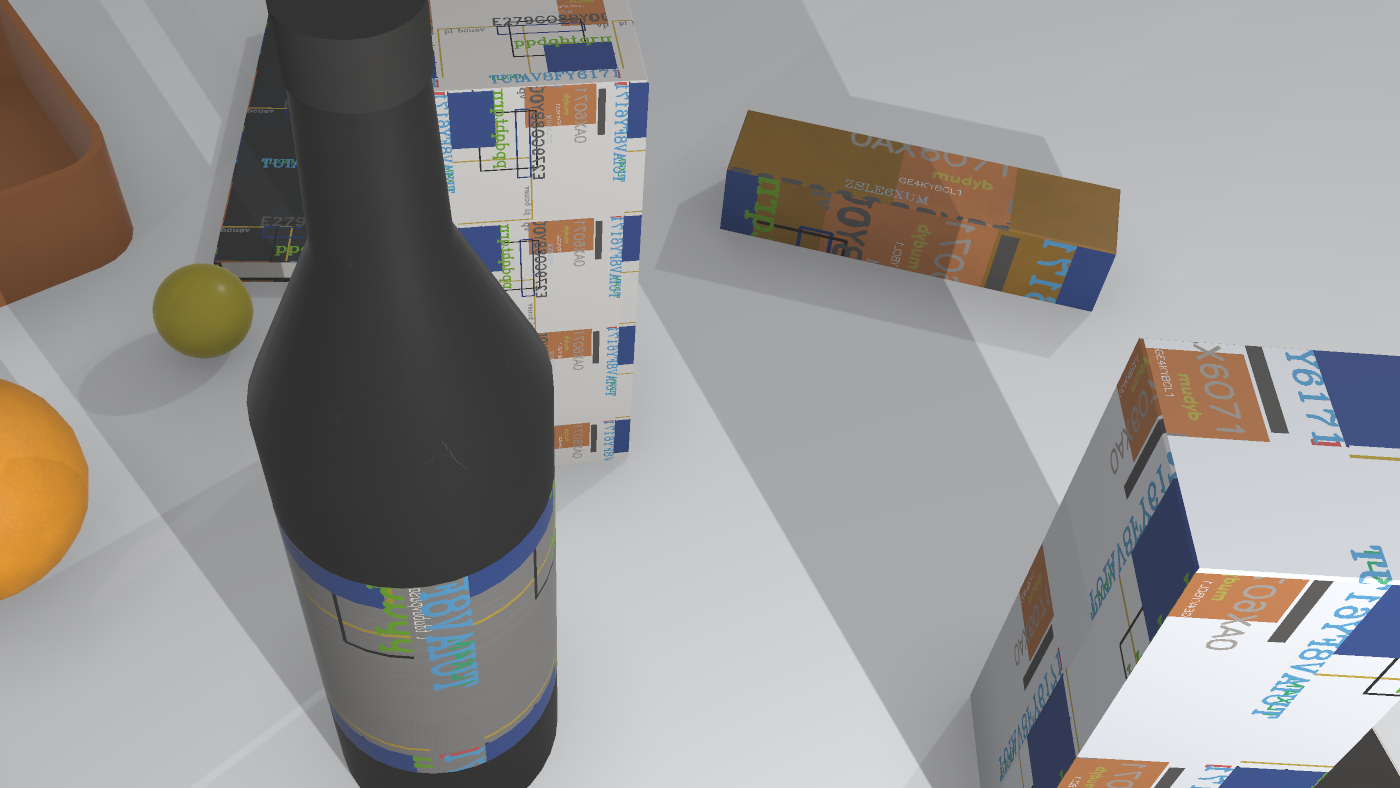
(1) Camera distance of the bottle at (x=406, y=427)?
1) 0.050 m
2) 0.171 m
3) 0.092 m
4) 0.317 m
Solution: 4)
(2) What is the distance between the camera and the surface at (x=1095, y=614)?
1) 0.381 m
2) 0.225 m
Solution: 1)
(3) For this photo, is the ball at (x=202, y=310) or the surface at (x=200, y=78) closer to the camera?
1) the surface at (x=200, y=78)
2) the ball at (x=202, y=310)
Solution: 2)
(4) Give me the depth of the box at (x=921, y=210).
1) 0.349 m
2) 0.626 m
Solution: 2)
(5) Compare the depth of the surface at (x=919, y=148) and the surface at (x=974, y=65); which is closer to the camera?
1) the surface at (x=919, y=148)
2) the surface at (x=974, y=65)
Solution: 1)
